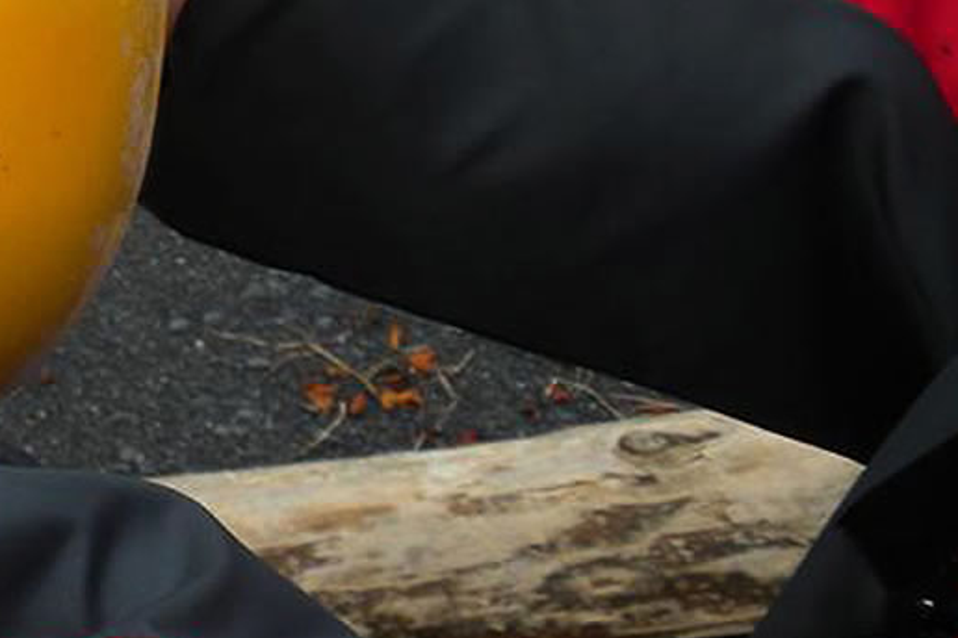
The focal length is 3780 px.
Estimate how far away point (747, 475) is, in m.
2.241
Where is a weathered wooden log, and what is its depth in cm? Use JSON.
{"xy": [541, 533], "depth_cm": 223.3}
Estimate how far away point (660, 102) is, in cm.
178.9
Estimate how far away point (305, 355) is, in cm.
257.6
